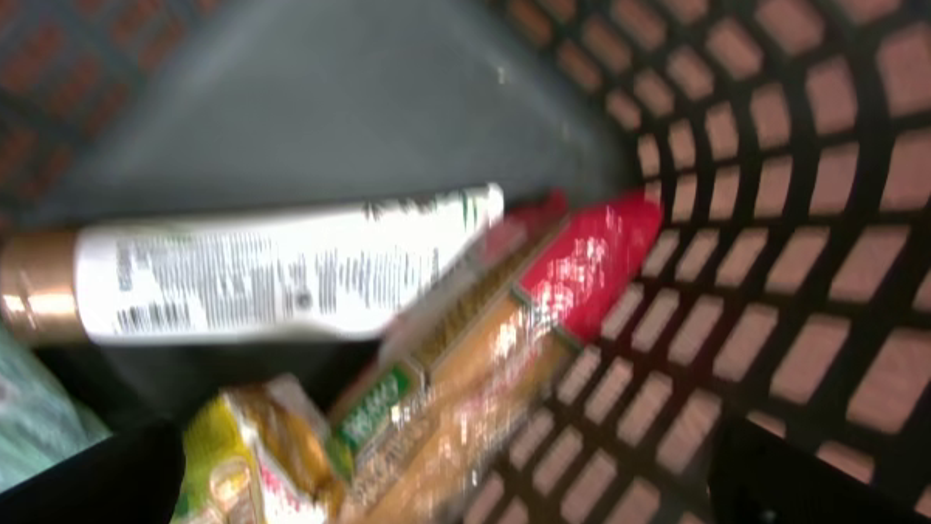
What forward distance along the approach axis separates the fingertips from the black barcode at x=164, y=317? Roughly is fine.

10 cm

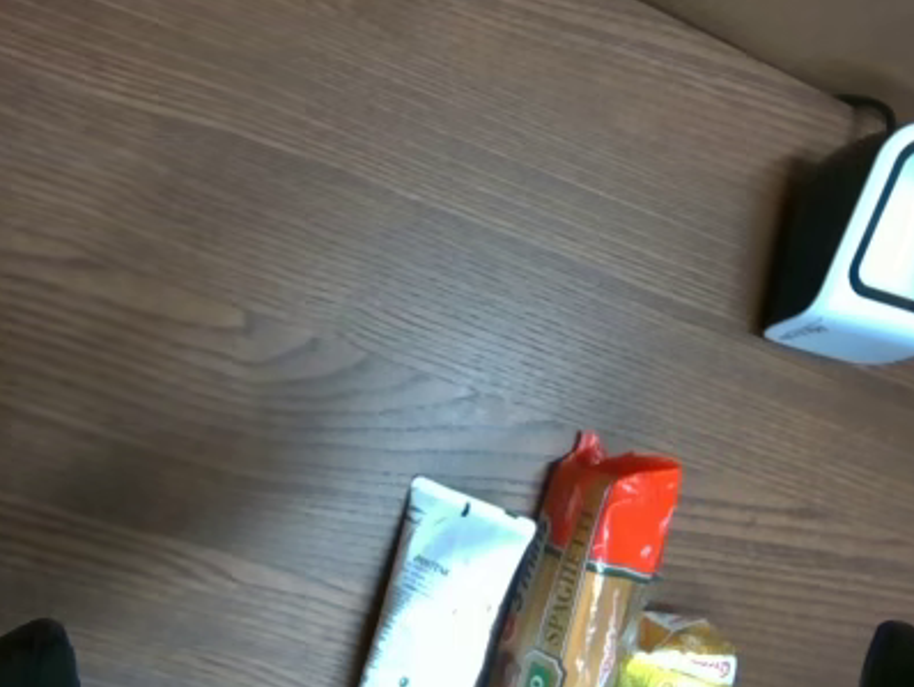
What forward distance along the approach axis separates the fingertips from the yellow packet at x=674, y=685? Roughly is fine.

23 cm

